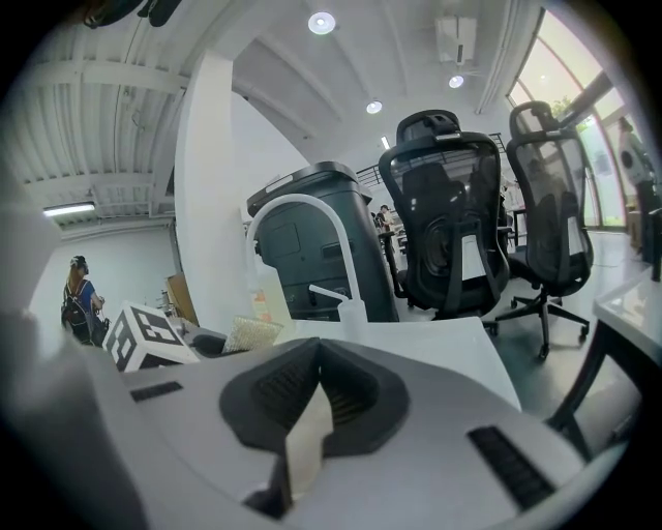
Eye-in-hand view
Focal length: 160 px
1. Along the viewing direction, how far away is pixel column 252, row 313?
61.4cm
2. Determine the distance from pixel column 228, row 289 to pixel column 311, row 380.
57.5cm
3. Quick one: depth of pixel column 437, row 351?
23.2cm
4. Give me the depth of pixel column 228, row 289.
54.2cm
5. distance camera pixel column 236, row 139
149.7cm
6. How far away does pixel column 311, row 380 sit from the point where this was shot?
9.4cm
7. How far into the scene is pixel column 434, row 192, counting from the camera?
48.2cm
